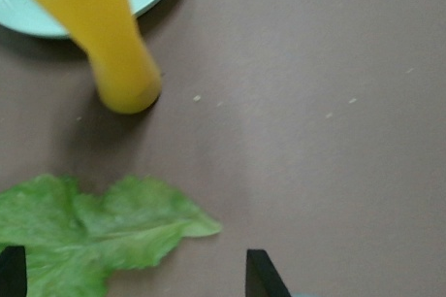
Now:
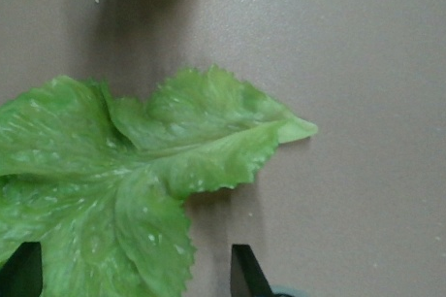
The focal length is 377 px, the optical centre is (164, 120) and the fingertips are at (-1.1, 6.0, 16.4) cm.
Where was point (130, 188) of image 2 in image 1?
[76, 261]
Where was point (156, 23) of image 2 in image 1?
[119, 137]
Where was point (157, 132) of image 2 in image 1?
[105, 220]
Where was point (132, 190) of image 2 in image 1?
[77, 263]
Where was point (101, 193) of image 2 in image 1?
[60, 262]
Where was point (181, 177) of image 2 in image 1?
[110, 256]
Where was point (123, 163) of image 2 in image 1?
[78, 241]
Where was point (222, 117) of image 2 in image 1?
[153, 213]
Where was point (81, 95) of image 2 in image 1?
[55, 190]
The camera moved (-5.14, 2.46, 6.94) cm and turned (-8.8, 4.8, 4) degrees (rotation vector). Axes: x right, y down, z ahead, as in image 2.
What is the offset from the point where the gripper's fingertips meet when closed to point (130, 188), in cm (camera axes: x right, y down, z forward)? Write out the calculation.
Same point in image 1: (76, 261)
Lens distortion: small
With the camera's turn undone = (76, 261) rotated by (8.8, -4.8, -4) degrees = (55, 207)
Disparity in x = 55 - 130 = -75 px
Pixels from centre = 55 - 164 = -109 px
Depth = (focal length · move right - pixels from centre · move ahead) / disparity = (377 · (-5.14) - (-109) · 6.94) / (-75) = (-1937.78 - (-756.46)) / (-75) = -1181.32 / (-75) = 15.8 cm
Right of the camera = (x - centre x) · depth / focal length = (130 - 164) · 15.8 / 377 = -1.4 cm
Down from the camera = (y - centre y) · depth / focal length = (188 - 120) · 15.8 / 377 = 2.8 cm
From the fingertips = (right, down, depth) - fingertips = (-1.4, 2.8, 15.8) - (-1.1, 6.0, 16.4) = (-0.3, -3.2, -0.6) cm
Would the fingertips close on that exact spot? no
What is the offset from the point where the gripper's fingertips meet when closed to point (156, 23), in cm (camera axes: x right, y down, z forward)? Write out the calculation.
Same point in image 1: (119, 137)
Lens distortion: small
With the camera's turn undone = (119, 137) rotated by (8.8, -4.8, -4) degrees = (86, 83)
Disparity in x = 86 - 156 = -70 px
Pixels from centre = 86 - 164 = -78 px
Depth = (focal length · move right - pixels from centre · move ahead) / disparity = (377 · (-5.14) - (-78) · 6.94) / (-70) = (-1937.78 - (-541.32)) / (-70) = -1396.46 / (-70) = 19.9 cm
Right of the camera = (x - centre x) · depth / focal length = (156 - 164) · 19.9 / 377 = -0.4 cm
Down from the camera = (y - centre y) · depth / focal length = (23 - 120) · 19.9 / 377 = -5.1 cm
From the fingertips = (right, down, depth) - fingertips = (-0.4, -5.1, 19.9) - (-1.1, 6.0, 16.4) = (0.7, -11.1, 3.5) cm
Would the fingertips close on that exact spot? no
